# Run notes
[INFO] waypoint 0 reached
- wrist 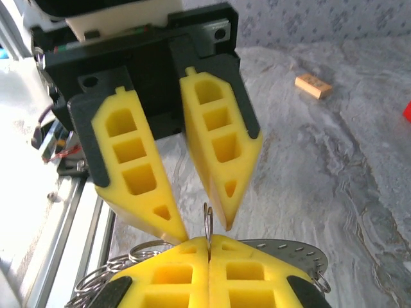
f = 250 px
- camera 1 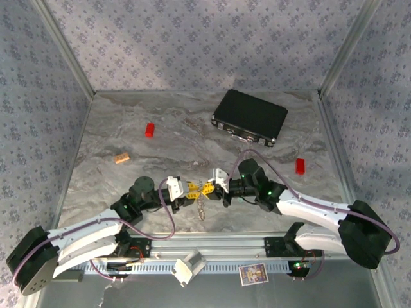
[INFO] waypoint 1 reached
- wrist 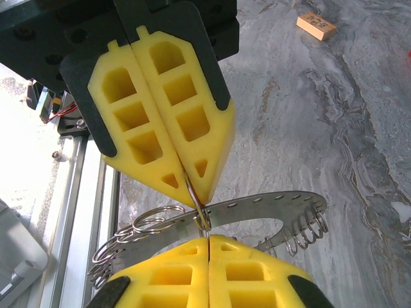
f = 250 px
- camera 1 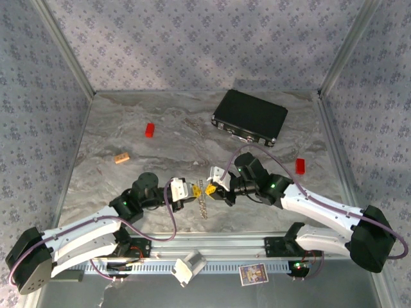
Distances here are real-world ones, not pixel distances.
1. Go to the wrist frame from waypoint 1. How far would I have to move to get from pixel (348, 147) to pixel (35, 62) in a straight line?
30.9 centimeters
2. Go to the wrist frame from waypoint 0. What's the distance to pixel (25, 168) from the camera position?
34.3 centimeters
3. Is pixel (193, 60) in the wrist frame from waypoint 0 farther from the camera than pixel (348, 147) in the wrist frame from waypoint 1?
No
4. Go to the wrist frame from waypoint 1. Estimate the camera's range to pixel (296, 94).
34.7 centimeters
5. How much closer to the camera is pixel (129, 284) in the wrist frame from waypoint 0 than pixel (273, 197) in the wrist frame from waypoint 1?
5.7 centimeters
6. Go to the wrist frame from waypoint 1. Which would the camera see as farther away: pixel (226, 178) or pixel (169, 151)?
Pixel (226, 178)
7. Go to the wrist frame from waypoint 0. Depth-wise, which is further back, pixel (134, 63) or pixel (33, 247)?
Pixel (33, 247)
